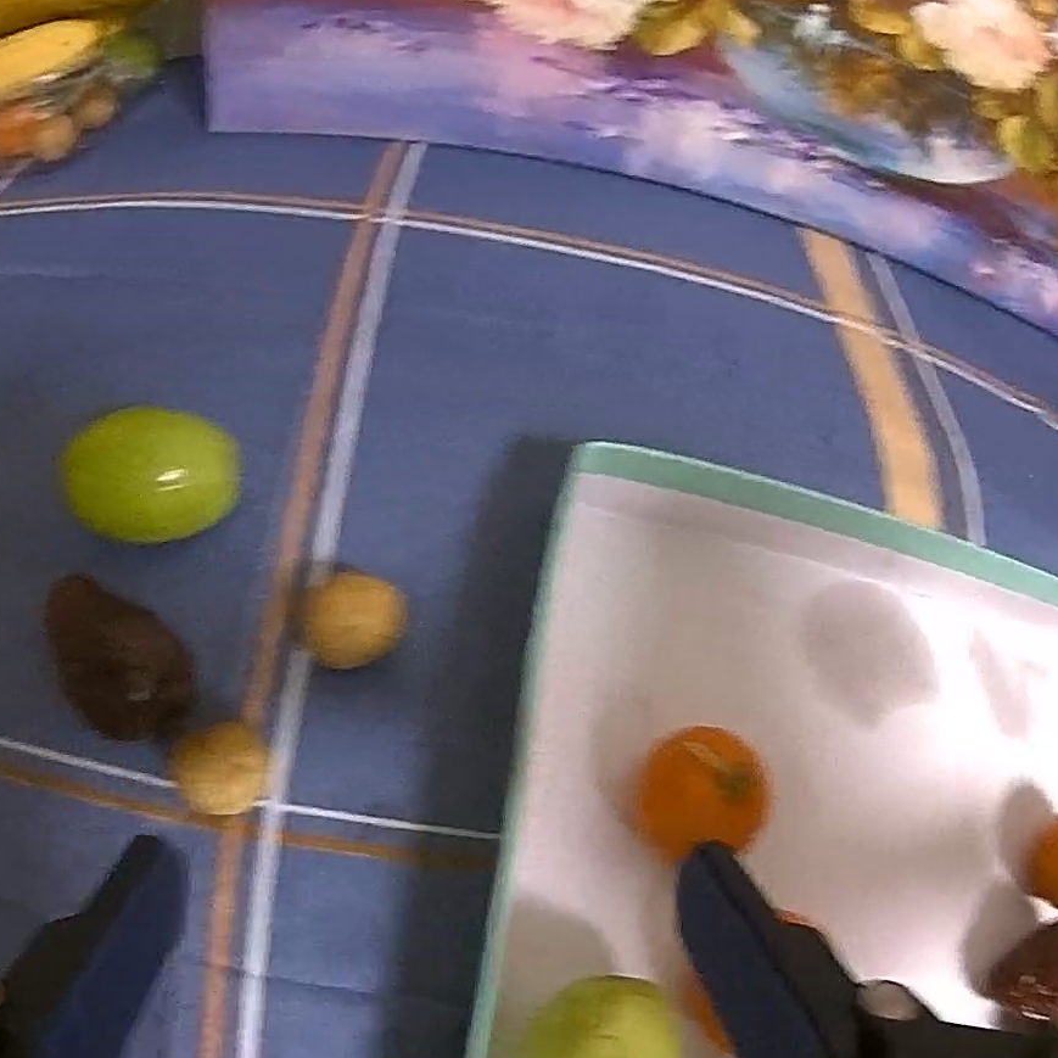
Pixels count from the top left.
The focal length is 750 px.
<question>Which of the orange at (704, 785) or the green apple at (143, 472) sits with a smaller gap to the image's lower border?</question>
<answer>the orange</answer>
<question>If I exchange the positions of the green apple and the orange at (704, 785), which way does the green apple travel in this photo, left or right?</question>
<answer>right</answer>
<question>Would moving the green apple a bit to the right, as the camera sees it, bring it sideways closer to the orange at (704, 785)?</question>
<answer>yes</answer>
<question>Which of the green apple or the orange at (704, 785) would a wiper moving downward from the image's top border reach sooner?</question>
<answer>the green apple</answer>
